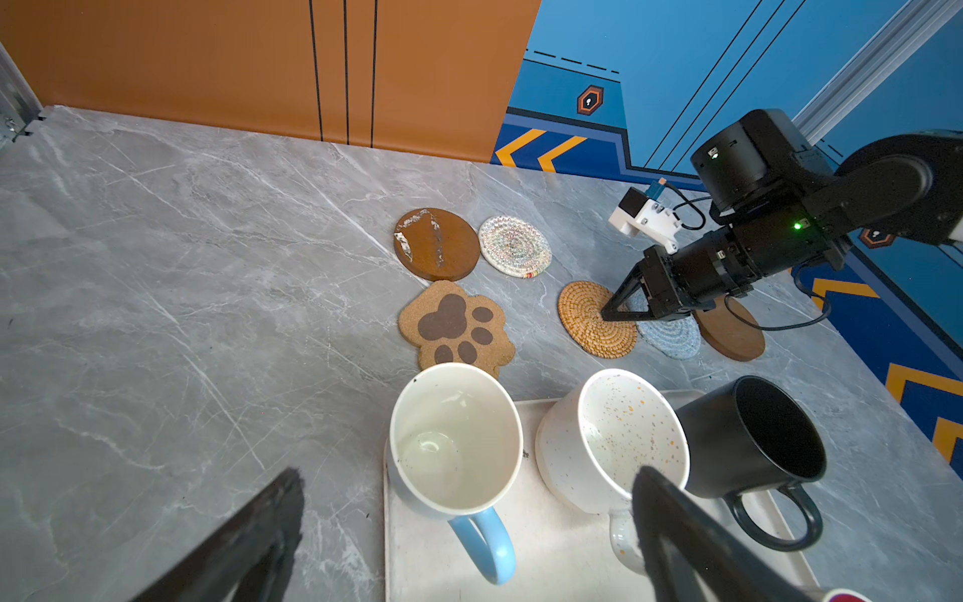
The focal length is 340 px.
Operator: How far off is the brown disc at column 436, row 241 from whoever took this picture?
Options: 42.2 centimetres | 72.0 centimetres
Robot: 42.2 centimetres
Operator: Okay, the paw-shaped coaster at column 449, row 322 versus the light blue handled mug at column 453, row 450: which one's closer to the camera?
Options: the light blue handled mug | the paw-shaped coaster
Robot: the light blue handled mug
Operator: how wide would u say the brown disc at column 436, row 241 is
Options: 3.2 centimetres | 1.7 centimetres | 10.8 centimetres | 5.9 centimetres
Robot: 10.8 centimetres
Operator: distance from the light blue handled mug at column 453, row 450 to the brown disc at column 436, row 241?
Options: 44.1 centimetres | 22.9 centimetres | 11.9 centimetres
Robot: 22.9 centimetres
